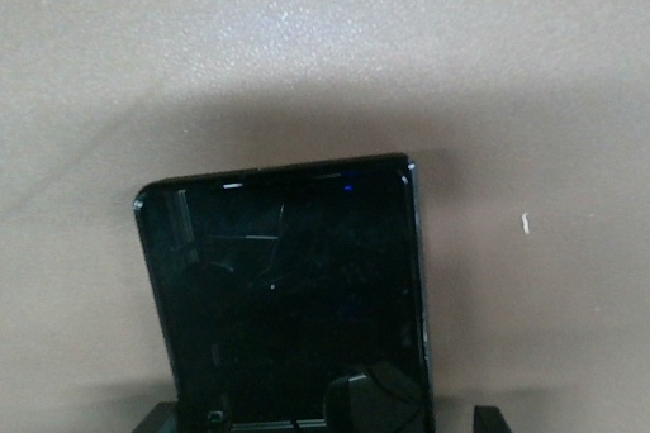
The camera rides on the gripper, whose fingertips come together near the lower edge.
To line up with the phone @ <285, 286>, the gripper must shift left.
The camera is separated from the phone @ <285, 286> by 5 in.
